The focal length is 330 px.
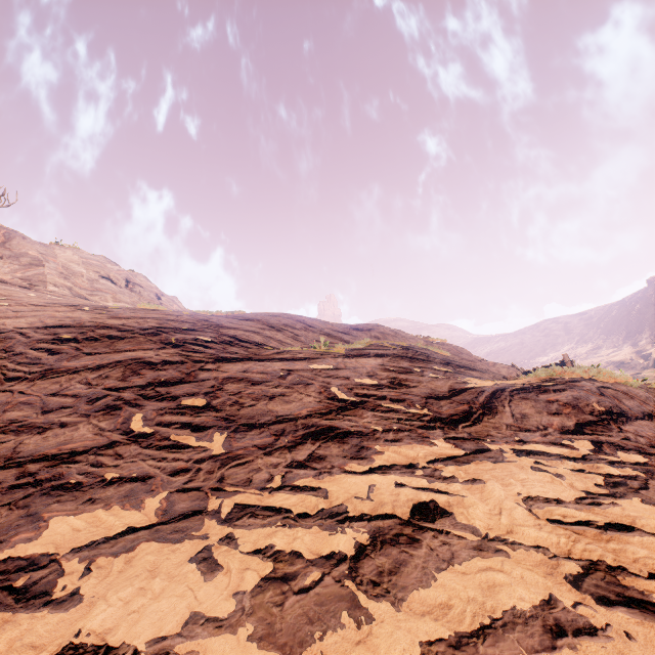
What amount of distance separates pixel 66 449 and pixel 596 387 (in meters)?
7.37

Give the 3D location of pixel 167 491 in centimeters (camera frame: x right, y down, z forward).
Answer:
(-145, 148, 296)

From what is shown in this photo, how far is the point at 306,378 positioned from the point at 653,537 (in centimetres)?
482

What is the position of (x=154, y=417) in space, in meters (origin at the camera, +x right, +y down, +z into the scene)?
(-2.47, 1.28, 4.67)

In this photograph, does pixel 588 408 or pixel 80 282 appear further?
pixel 80 282

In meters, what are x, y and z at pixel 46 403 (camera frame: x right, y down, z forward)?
(-4.28, 1.16, 4.99)

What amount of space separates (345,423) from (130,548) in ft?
9.03

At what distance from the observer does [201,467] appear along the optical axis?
3.42m

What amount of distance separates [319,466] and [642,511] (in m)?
2.58

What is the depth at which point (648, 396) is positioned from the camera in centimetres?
521

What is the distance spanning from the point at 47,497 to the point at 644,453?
624cm

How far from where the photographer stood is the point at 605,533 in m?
2.16

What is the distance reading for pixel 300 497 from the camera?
110 inches

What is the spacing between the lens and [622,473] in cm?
314

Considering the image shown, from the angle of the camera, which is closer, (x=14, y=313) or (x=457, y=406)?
(x=457, y=406)

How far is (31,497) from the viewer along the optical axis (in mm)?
2975

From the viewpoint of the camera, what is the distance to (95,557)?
221 cm

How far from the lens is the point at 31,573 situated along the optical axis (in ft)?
6.96

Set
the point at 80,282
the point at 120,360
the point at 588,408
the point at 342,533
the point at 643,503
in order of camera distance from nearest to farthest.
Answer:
the point at 342,533 → the point at 643,503 → the point at 588,408 → the point at 120,360 → the point at 80,282

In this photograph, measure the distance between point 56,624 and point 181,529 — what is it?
78cm

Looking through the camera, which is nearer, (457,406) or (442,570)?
(442,570)

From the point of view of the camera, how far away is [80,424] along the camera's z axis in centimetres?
448

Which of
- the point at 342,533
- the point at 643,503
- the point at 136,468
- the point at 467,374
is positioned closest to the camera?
the point at 342,533
